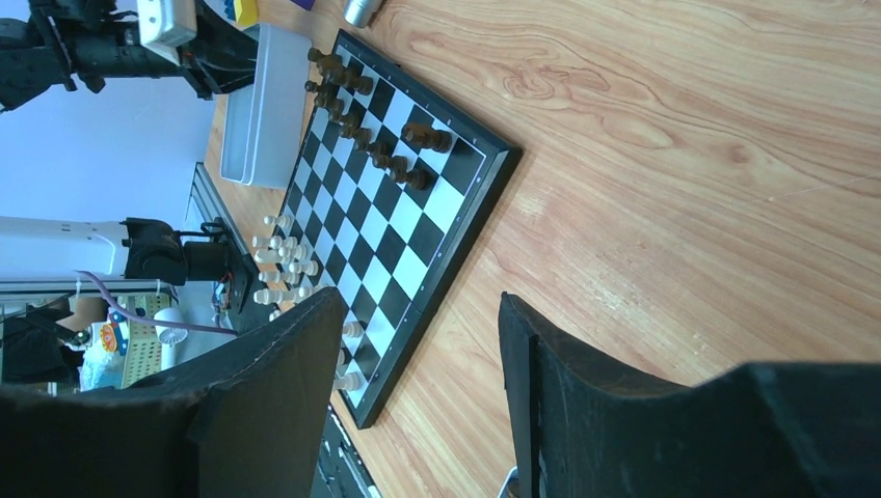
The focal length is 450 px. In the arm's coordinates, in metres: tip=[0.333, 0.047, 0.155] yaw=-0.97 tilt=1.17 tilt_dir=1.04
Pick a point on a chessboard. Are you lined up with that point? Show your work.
Chessboard: pixel (386, 225)
Spot straight below the gripper: (609, 295)
Offset right in the picture: about -0.187 m
Offset up in the picture: about 0.060 m
Picture right, in the arm's axes = (cos(yaw), sin(yaw)) = (cos(-0.97), sin(-0.97)) = (0.565, -0.825)
Picture up, in the arm's axes = (-sin(yaw), cos(yaw)) = (0.825, 0.565)
Move = offset right * picture right + offset up * picture up = -0.187 * (0.565, -0.825) + 0.060 * (0.825, 0.565) = (-0.056, 0.188) m
Goal = tip + move = (0.333, 0.047) + (-0.056, 0.188) = (0.277, 0.235) m
Length of the move = sqrt((-0.056)^2 + 0.188^2) = 0.196 m
Lined up (within 0.02 m)? 0.196 >= 0.02, so no
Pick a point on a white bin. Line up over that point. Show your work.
White bin: pixel (264, 106)
Spot straight below the gripper: (609, 295)
Offset right in the picture: about -0.369 m
Offset up in the picture: about 0.214 m
Picture right, in the arm's axes = (cos(yaw), sin(yaw)) = (cos(-0.97), sin(-0.97)) = (0.565, -0.825)
Picture up, in the arm's axes = (-sin(yaw), cos(yaw)) = (0.825, 0.565)
Move = offset right * picture right + offset up * picture up = -0.369 * (0.565, -0.825) + 0.214 * (0.825, 0.565) = (-0.032, 0.425) m
Goal = tip + move = (0.333, 0.047) + (-0.032, 0.425) = (0.301, 0.472) m
Length of the move = sqrt((-0.032)^2 + 0.425^2) = 0.426 m
Already lined up (within 0.02 m)? 0.426 >= 0.02, so no
